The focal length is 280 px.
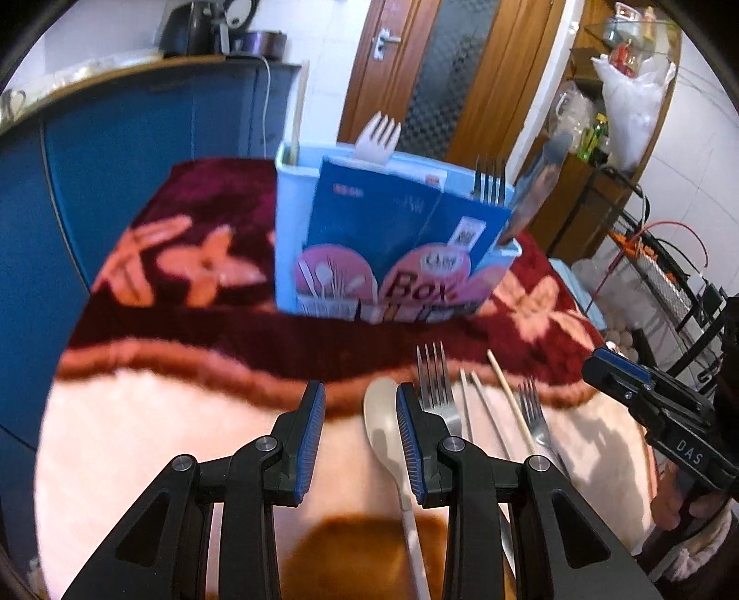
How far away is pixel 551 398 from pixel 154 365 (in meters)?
0.31

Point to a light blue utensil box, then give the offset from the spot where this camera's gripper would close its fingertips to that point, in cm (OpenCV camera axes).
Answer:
(296,240), offset (-3.9, -7.9, 3.2)

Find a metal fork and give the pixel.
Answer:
(490, 185)

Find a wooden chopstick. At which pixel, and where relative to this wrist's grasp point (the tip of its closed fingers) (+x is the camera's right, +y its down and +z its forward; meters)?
[509,396], offset (0.112, 0.027, 0.061)

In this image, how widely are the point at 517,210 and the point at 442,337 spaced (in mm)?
113

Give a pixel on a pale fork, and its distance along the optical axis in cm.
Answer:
(379, 139), 17.2 cm

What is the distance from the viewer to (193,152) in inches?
24.88

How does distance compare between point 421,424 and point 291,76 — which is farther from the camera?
point 291,76

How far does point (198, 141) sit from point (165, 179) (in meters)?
0.18

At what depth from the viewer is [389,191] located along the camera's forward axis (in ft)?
0.46

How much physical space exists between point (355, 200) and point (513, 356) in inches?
7.29

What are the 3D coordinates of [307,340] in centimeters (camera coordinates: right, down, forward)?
(-3.8, 1.7, 18.9)

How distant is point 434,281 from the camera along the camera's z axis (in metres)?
0.19

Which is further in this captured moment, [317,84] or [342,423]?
[317,84]

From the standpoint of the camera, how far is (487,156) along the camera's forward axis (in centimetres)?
119.6

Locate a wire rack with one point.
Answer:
[670, 277]

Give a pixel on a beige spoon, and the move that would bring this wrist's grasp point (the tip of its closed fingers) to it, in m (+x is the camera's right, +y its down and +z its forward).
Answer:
[384,416], offset (0.012, 0.024, 0.029)

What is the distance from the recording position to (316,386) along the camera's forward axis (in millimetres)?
112

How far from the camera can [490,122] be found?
1.06m

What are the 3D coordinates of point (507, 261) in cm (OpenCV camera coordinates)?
(11.5, -4.3, 20.4)

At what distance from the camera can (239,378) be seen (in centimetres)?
16.1

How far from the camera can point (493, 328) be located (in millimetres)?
241

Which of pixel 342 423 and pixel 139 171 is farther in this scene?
pixel 139 171
